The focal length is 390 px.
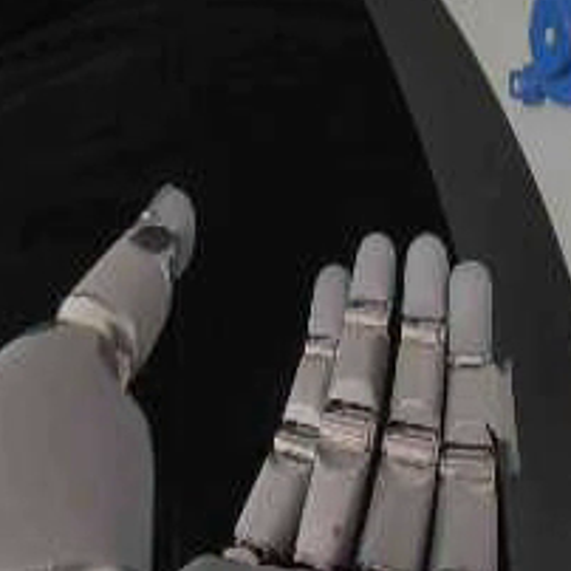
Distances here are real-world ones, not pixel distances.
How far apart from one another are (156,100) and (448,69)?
0.807 m

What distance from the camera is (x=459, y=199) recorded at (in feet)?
1.187

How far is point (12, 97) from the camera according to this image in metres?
1.041

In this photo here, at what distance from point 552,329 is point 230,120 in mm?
801

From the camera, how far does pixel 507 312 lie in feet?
0.965

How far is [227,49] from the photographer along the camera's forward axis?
98.7cm

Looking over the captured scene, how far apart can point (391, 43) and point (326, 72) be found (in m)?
0.472

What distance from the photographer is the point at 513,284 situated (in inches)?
11.15

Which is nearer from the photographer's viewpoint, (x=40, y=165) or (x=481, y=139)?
(x=481, y=139)

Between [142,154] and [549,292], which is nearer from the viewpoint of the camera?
[549,292]

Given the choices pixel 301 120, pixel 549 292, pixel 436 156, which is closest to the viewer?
pixel 549 292

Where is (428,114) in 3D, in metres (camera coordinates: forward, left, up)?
(0.408, -0.160, 0.151)

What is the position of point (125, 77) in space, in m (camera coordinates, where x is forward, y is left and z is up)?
(0.994, 0.434, 0.487)

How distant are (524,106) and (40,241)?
3.124ft

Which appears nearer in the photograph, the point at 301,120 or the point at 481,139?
the point at 481,139

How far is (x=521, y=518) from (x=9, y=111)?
1.449 metres

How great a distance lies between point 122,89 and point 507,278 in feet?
3.352

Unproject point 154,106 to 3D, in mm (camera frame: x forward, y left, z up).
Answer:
(939, 328, 382)

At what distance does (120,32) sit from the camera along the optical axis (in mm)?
1076

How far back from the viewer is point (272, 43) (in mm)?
979

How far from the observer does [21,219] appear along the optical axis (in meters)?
0.853

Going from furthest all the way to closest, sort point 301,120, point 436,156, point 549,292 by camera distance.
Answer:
point 301,120
point 436,156
point 549,292

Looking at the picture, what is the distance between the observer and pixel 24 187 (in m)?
0.890
